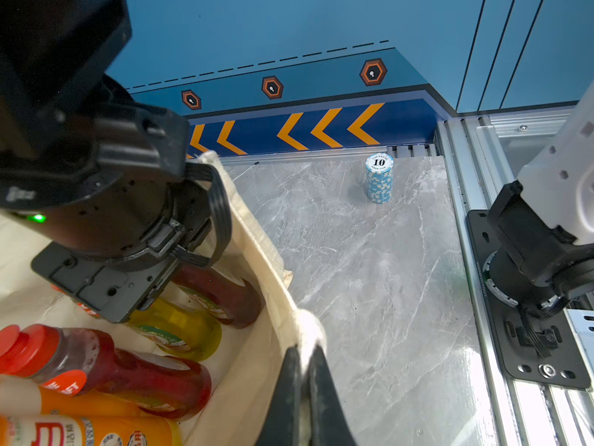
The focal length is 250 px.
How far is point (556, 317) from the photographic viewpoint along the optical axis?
26.2cm

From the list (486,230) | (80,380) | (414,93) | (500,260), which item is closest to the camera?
(80,380)

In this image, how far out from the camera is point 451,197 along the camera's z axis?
38.8 centimetres

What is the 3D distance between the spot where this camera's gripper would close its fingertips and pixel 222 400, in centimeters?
25.5

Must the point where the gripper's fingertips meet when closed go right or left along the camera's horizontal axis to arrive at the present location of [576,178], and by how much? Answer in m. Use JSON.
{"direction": "right", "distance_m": 0.186}

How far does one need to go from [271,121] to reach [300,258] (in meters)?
0.338

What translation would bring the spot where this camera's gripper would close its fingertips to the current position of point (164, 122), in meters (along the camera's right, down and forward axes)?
(-0.054, -0.085, 0.001)

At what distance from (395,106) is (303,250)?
33.3 cm

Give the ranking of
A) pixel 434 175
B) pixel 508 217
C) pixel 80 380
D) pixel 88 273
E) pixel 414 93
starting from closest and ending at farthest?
pixel 88 273, pixel 80 380, pixel 508 217, pixel 434 175, pixel 414 93

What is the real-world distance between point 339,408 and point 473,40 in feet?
1.675

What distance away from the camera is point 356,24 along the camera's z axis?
1.310 feet

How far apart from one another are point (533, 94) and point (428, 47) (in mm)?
205

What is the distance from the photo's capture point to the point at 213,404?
0.293m

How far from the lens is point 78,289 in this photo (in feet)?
0.540

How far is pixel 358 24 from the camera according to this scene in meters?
0.399

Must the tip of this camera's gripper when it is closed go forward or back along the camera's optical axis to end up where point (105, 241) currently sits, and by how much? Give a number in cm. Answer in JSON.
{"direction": "forward", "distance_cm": 2.7}

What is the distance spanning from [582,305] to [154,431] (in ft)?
1.559

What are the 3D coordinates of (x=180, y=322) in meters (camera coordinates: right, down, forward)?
(-0.127, 0.102, 0.280)

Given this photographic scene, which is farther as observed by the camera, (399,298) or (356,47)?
(356,47)

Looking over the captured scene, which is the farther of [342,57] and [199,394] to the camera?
[342,57]

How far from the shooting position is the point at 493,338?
0.887ft

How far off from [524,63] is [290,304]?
0.534 m

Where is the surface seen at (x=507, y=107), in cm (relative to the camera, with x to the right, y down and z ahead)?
(39.1, -19.9, 44.4)

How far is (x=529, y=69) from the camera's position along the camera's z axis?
15.17 inches

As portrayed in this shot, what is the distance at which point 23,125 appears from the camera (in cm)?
6.4

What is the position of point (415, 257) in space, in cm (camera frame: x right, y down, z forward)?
(16.8, 4.5, 34.6)
